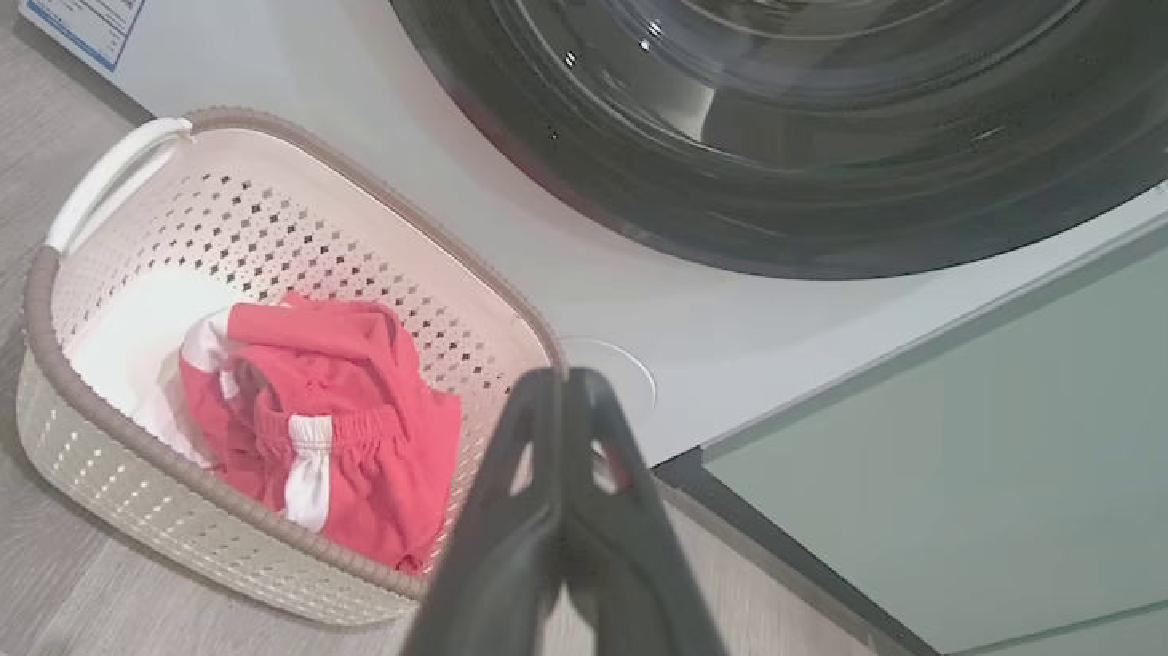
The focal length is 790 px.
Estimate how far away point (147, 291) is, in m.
0.519
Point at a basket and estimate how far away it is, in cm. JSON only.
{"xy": [221, 217], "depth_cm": 52.3}
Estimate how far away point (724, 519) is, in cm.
87.7
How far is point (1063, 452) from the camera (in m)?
0.632
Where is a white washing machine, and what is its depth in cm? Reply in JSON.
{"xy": [796, 29], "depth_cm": 45.7}
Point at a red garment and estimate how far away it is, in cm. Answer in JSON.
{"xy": [320, 417], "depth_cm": 44.1}
